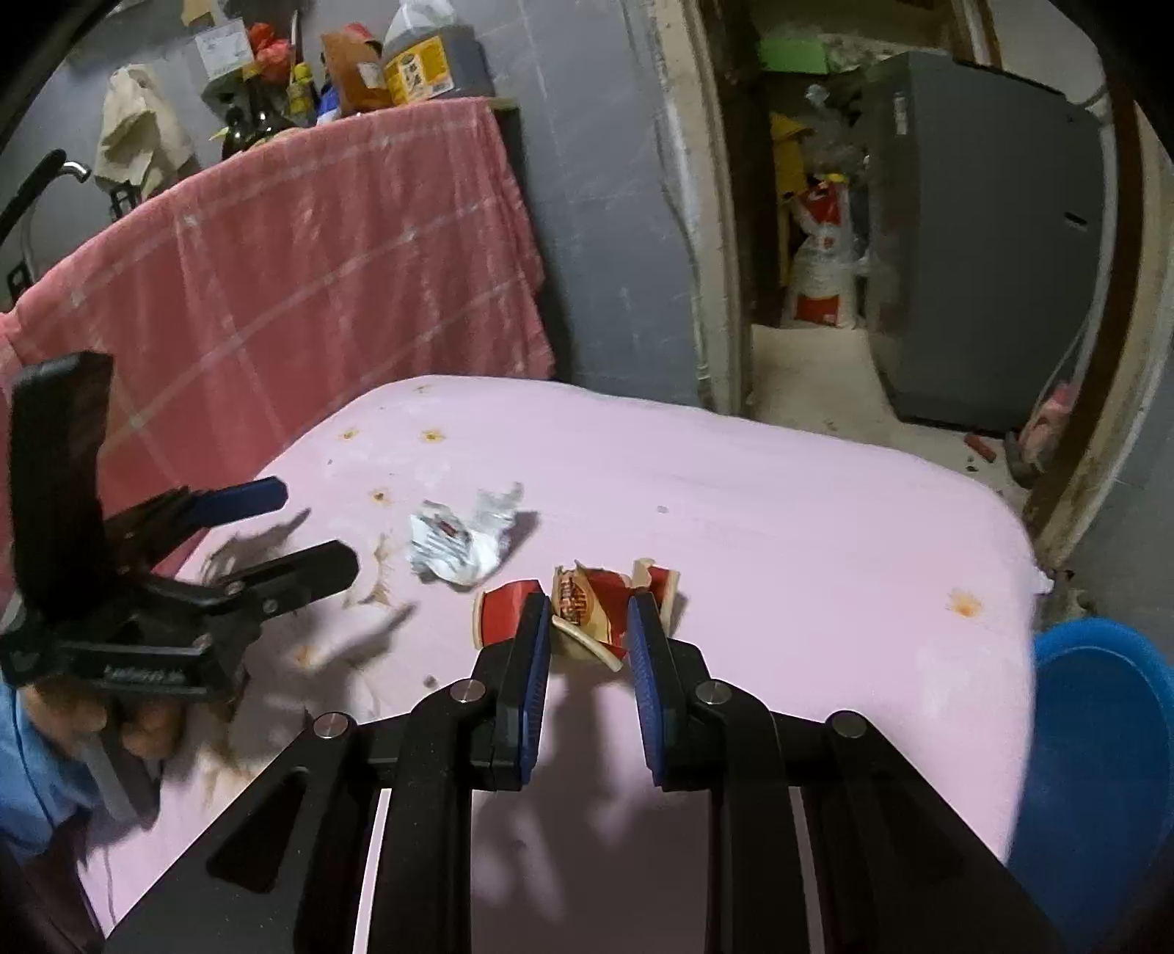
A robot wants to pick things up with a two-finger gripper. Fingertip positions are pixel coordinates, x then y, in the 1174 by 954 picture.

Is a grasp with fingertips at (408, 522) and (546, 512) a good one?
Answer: Yes

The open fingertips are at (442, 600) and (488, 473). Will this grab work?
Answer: No

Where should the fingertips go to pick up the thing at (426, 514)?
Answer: [[401, 530], [548, 527]]

